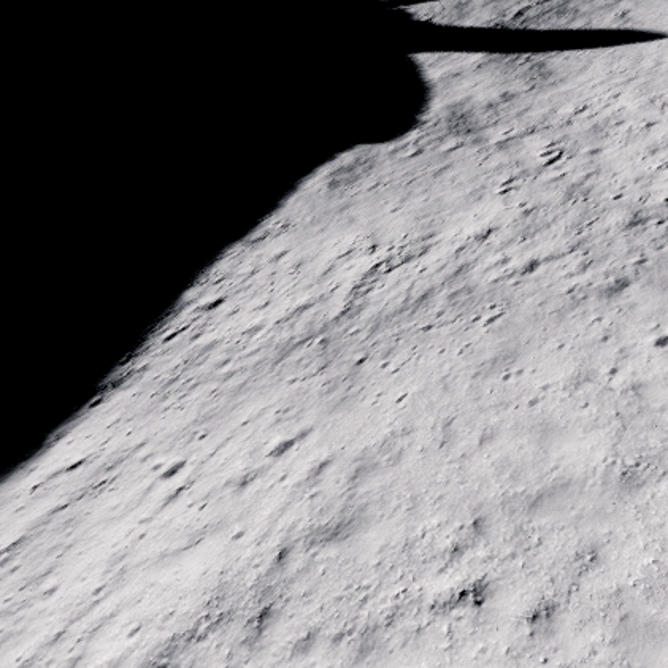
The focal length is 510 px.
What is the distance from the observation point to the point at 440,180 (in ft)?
80.7

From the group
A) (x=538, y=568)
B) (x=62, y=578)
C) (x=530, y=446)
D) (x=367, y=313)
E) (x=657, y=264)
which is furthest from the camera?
(x=367, y=313)

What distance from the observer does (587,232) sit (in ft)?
56.3

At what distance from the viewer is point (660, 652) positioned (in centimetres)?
726

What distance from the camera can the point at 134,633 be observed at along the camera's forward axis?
10.3 metres

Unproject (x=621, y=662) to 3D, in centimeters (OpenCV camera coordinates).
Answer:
(417, 480, 730)

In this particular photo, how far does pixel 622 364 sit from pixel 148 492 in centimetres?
1259

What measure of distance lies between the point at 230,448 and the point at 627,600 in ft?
32.3

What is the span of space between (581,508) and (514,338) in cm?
546

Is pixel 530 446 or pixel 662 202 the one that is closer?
pixel 530 446

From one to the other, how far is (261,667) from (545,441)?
721 centimetres

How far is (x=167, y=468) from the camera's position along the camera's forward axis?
47.2ft

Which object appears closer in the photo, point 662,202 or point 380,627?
point 380,627

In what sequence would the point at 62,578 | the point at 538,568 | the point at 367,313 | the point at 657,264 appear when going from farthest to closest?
the point at 367,313
the point at 657,264
the point at 62,578
the point at 538,568

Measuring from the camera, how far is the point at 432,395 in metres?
13.1

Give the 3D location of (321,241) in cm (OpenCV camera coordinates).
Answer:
(-61, -401, 2278)

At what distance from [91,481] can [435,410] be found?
1055 centimetres

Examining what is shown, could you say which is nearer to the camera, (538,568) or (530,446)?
(538,568)

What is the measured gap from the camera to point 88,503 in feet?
46.8

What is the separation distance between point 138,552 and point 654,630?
10.7 metres

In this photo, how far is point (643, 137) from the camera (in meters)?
22.5

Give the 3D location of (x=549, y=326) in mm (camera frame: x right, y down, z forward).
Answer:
(5763, -168, 13890)

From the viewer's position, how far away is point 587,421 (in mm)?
10985
